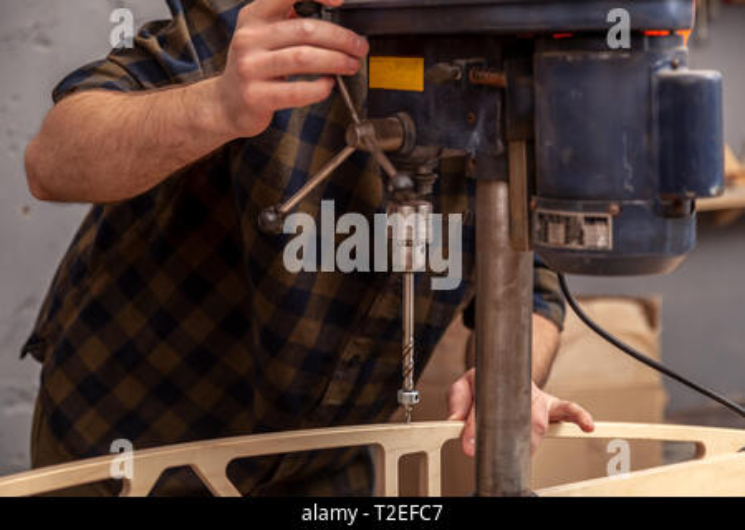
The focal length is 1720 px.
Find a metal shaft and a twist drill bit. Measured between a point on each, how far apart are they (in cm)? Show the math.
Metal shaft: pixel (502, 348), depth ≈ 217.3 cm
Twist drill bit: pixel (408, 346), depth ≈ 213.6 cm
Offset in the image plane ≈ 12.0 cm
Depth offset = 217.3 − 213.6 = 3.7 cm
Total distance = √(offset in the image plane² + depth offset²) = √(12.0² + 3.7²) = 12.6 cm
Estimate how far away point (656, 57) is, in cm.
195.6
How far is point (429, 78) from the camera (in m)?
2.05
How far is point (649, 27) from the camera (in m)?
1.95
